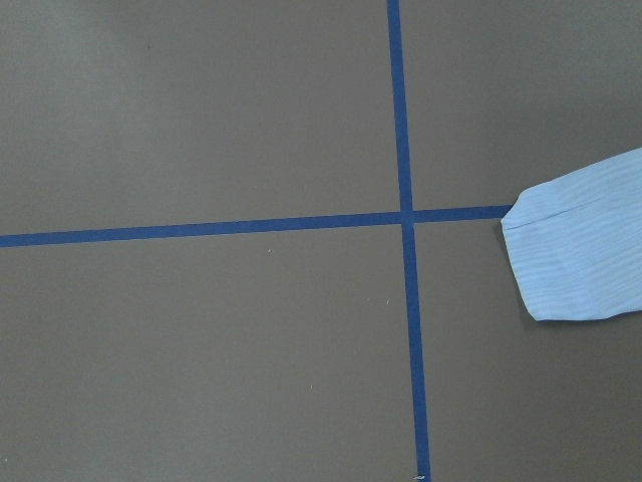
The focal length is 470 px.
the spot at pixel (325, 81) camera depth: 15.2 inches.
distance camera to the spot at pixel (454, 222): 14.6 inches.
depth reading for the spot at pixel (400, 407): 14.4 inches.
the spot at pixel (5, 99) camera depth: 15.9 inches.
